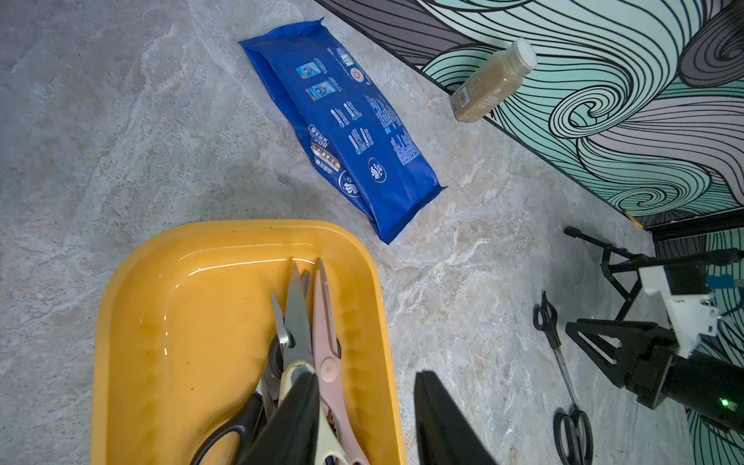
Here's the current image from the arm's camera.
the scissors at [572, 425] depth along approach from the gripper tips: 15 cm
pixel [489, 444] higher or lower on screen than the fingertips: lower
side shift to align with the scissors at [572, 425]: 28 cm to the right
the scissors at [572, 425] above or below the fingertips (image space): below
